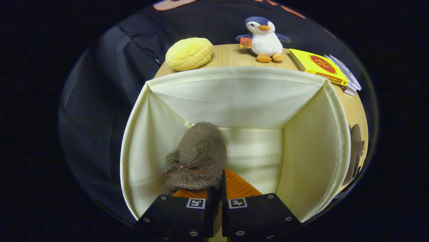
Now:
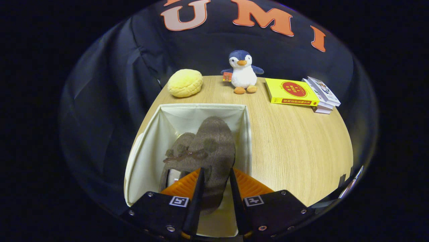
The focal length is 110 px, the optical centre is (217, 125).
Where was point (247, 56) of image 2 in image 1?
[269, 22]
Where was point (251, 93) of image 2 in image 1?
[277, 62]
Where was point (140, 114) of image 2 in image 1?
hidden
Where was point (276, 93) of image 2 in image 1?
[308, 65]
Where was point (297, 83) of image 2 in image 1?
[323, 58]
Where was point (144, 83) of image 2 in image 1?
[140, 65]
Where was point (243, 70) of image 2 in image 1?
[266, 36]
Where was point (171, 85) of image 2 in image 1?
[171, 57]
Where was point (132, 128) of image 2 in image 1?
hidden
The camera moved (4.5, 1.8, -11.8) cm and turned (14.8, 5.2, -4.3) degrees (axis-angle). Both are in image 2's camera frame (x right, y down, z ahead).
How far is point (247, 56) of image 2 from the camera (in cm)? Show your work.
Same point in image 1: (269, 22)
Lens distortion: too large to triangulate
Estimated depth ~ 35.8 cm
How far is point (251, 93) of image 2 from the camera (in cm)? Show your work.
Same point in image 1: (277, 62)
Lens distortion: too large to triangulate
Estimated depth ~ 48.9 cm
